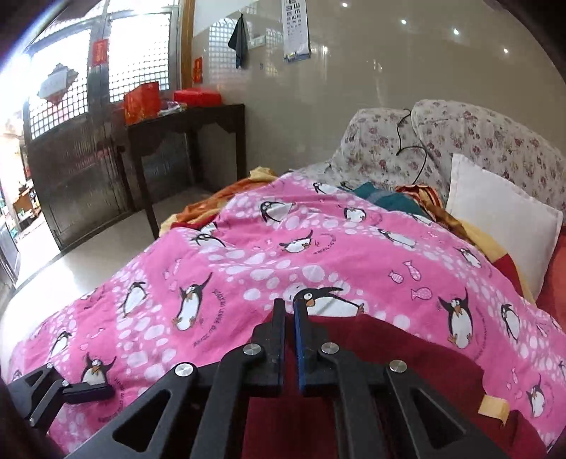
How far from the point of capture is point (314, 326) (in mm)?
96

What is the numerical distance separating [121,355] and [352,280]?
0.732ft

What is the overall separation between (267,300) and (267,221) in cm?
17.6

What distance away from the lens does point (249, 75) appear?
109.7cm

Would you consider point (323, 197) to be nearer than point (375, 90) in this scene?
Yes

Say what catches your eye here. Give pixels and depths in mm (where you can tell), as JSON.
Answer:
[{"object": "dark red garment", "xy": [406, 357]}, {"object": "pink penguin blanket", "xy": [248, 268], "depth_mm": 195}]

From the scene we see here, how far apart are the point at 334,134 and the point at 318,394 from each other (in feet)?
3.656

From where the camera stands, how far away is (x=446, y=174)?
0.466 meters

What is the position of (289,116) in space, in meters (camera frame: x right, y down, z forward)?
(0.029, -0.768, 1.081)

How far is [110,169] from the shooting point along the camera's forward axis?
4.574 feet

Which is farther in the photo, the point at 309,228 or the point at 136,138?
the point at 136,138

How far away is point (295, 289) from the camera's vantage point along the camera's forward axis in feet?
0.568

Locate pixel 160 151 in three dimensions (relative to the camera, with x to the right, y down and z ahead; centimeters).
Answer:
(-114.9, -91.8, 163.8)

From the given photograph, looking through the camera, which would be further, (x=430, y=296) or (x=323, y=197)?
(x=323, y=197)

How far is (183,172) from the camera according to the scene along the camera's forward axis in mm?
1918

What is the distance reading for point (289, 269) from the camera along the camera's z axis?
18.8 cm

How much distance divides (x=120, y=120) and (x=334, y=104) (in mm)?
1594

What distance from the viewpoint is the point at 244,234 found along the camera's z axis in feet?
1.048
